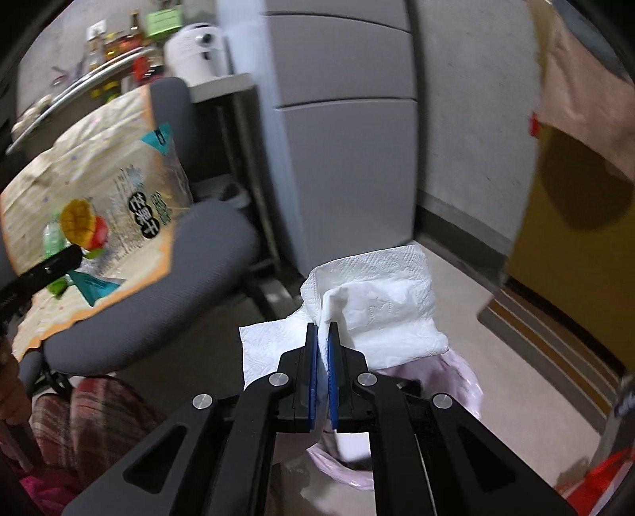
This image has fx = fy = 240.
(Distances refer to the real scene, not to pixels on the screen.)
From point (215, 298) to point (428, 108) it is 94.3 cm.
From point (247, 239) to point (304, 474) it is 53.0 cm.
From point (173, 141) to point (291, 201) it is 37.5 cm.
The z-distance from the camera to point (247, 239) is 30.4 cm.
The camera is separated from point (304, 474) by 42.3 cm.
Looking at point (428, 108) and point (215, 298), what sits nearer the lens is point (215, 298).
